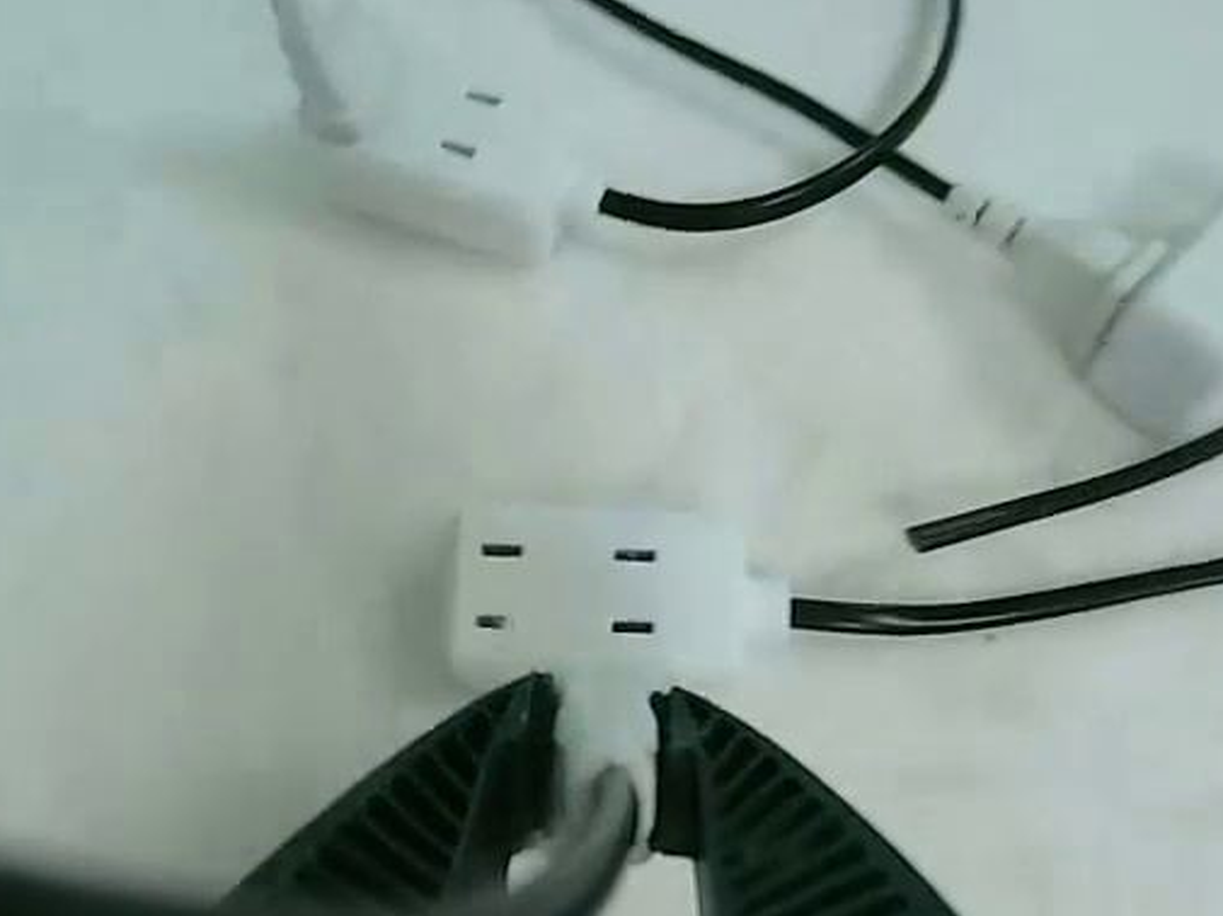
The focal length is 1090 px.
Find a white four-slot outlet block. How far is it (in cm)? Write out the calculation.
Pixel: (604, 587)
Edges: (451, 594), (788, 594)
Size in the image = 788 - 451 = 337 px
Physical size ~ 5.8 cm
Distance from the camera = focal length * physical size / size in the image = 1090 * 5.8 / 337 = 18.8 cm
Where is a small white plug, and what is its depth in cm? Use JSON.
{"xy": [594, 764], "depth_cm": 12.9}
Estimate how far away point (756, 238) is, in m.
0.216
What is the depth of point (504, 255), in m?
0.216
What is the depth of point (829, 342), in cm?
21.0
